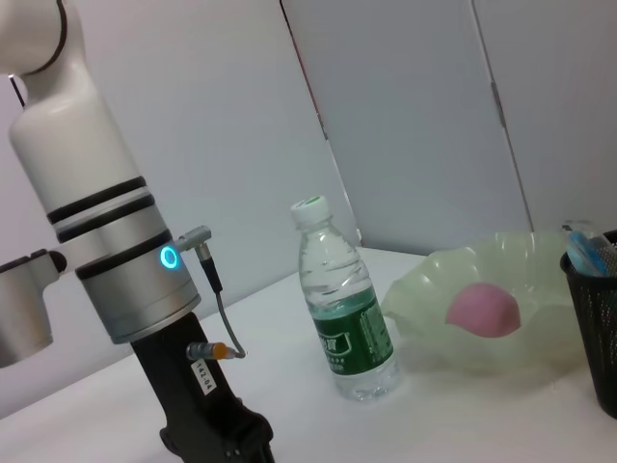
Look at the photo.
1. Looking at the picture, what's the actual width of the bottle near 335,280? Report lengths in cm. Round it.
Around 6 centimeters
2. closer to camera: the bottle near 335,280 or the pen holder near 594,293?
The pen holder
3. Need to know how long the bottle near 335,280 is before moving on. Report lengths in cm. Round it.
Around 18 centimeters
